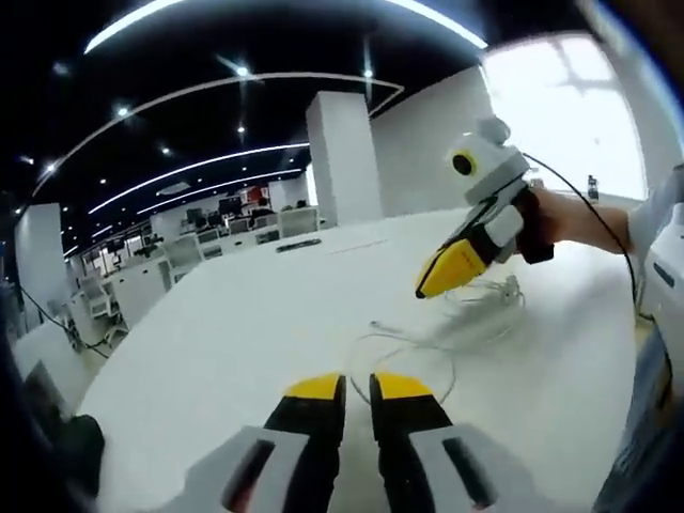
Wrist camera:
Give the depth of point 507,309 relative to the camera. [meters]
It's about 0.186 meters away.
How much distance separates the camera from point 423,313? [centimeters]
Its depth is about 21.6 centimeters.
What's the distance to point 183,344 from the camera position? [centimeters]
The camera is 20.4 centimeters from point 183,344.
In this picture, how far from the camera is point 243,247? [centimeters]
About 211.2 centimeters from the camera.
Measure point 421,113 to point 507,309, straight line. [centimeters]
I'd say 327.4 centimeters.
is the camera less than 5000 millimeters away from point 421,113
yep
